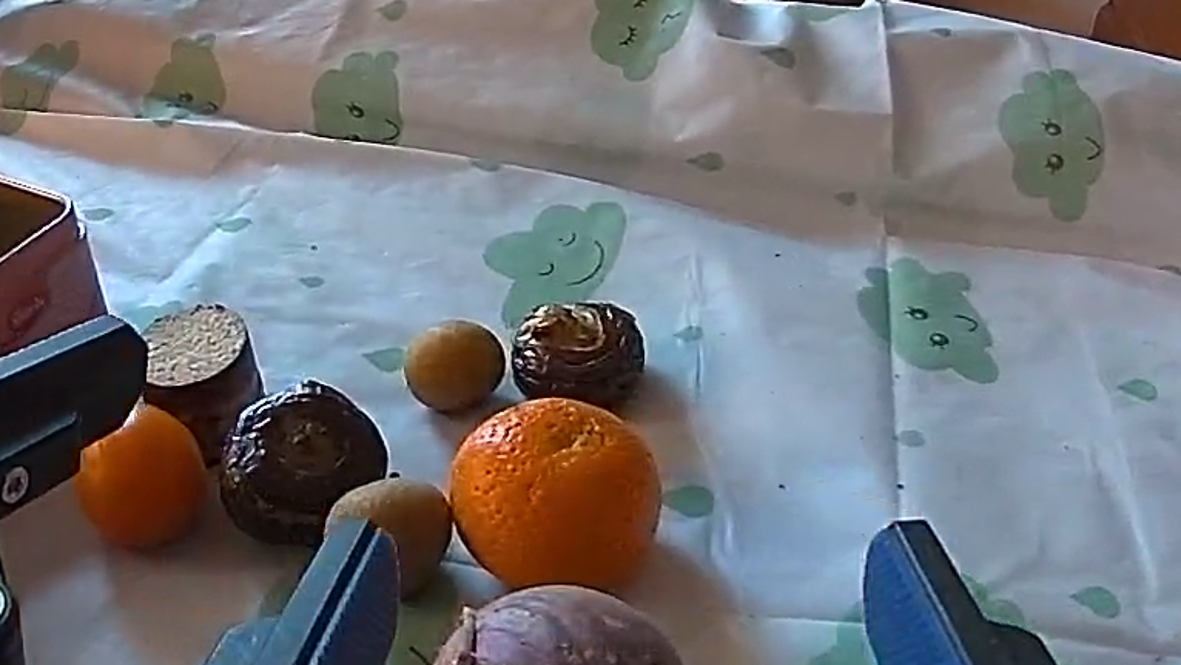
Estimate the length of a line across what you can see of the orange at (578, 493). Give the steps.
True size ≈ 4.5 cm
Opposite edges: (449, 491), (660, 495)
Apparent size = √((660 - 449)² + (495 - 491)²) = 211 px
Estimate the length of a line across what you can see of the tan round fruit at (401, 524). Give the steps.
True size ≈ 2.4 cm
Opposite edges: (360, 486), (440, 562)
Apparent size = √((440 - 360)² + (562 - 486)²) = 110 px
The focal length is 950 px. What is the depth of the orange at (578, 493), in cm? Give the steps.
Depth = focal length · true size / apparent size = 950 · 4.5 / 211 = 20.3 cm
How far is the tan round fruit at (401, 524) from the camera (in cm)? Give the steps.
Depth = focal length · true size / apparent size = 950 · 2.4 / 110 = 20.7 cm
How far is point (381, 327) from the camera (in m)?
0.284
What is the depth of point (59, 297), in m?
0.242
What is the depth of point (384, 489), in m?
0.198
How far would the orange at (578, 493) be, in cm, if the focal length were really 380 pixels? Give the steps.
Depth = focal length · true size / apparent size = 380 · 4.5 / 211 = 8.1 cm
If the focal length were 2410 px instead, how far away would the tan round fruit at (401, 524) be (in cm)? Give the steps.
Depth = focal length · true size / apparent size = 2410 · 2.4 / 110 = 52.6 cm
